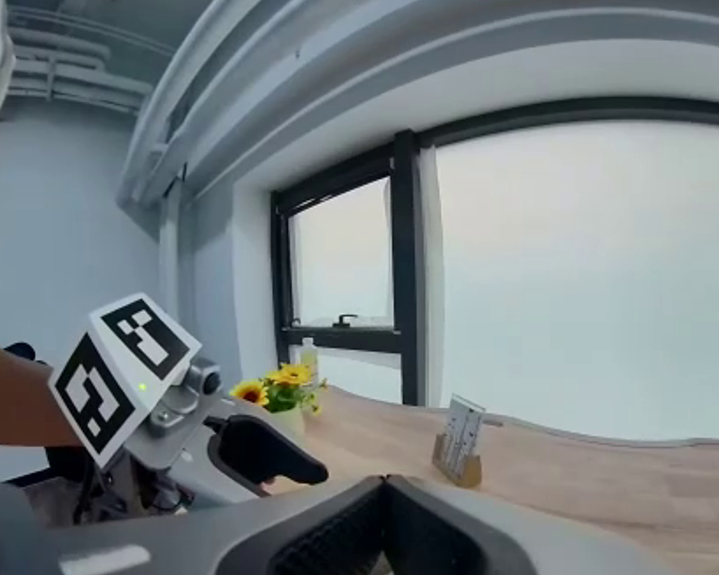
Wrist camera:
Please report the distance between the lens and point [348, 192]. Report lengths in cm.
Roughly 134.8 cm.

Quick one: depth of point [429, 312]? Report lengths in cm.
Roughly 105.8 cm.

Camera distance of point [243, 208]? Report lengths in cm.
Roughly 151.9 cm.

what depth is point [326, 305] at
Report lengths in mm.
Roughly 1460 mm.

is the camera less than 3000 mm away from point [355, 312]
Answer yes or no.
Yes.

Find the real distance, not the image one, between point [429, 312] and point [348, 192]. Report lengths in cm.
Roughly 72.9 cm.

